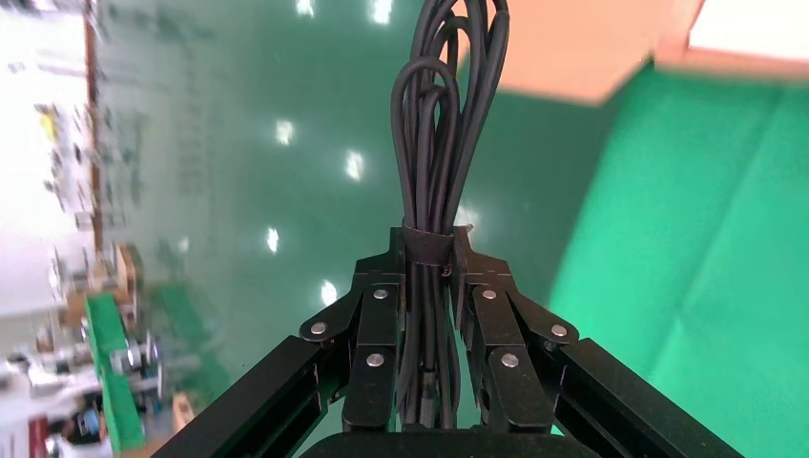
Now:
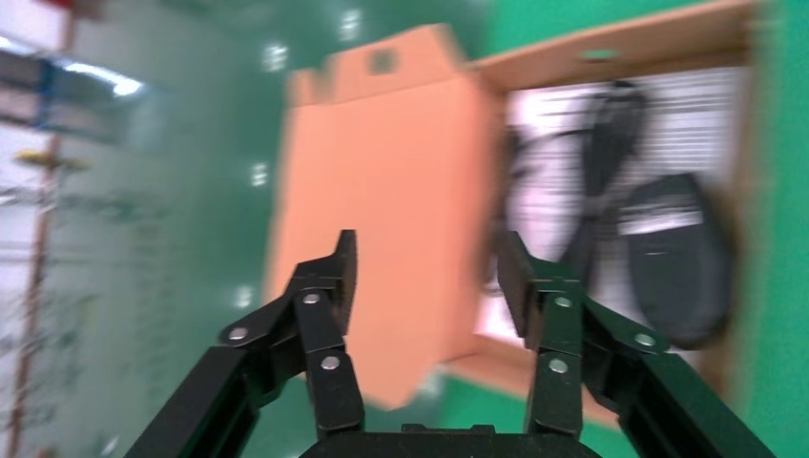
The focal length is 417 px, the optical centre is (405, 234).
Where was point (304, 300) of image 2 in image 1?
on the gripper
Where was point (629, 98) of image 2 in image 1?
out of view
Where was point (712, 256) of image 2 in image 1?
out of view
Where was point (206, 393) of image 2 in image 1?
on the gripper
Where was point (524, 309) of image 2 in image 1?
on the gripper
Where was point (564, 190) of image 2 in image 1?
out of view
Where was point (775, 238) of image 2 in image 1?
out of view
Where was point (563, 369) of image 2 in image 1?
on the gripper
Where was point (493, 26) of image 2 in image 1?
out of view
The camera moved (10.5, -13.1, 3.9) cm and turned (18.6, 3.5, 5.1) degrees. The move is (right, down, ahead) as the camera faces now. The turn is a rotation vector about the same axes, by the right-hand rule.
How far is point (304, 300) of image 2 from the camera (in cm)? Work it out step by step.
Match in image 1: it moves with the camera, so can't triangulate
Depth ~ 11.7 cm
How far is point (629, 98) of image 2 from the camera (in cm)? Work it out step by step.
Match in image 1: out of view, so can't triangulate
Depth ~ 29.5 cm
